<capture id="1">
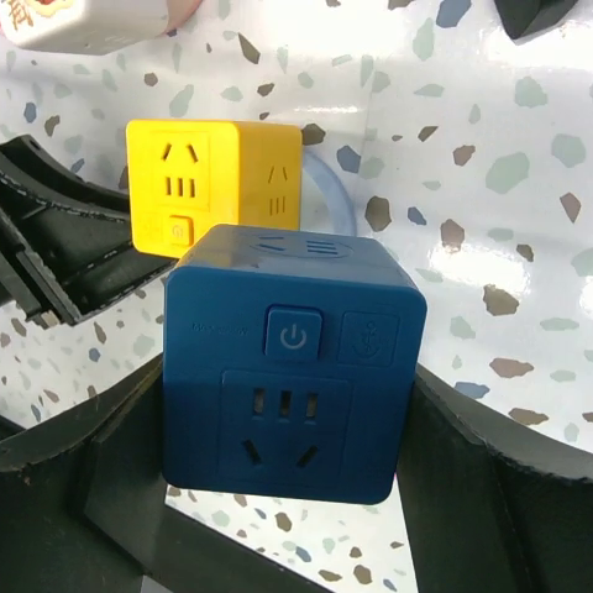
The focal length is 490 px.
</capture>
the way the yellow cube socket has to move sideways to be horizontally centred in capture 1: right.
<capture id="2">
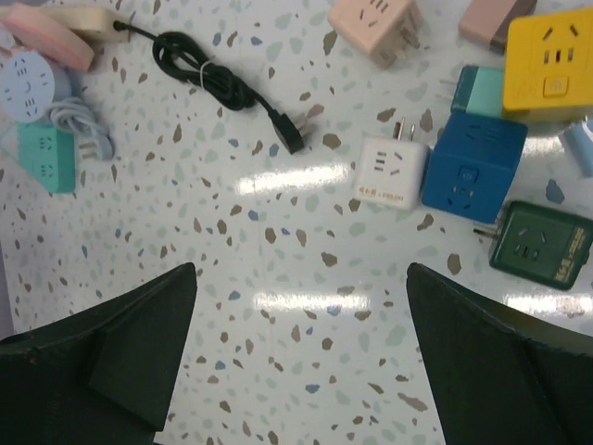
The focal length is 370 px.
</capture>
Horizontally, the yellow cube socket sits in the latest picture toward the right.
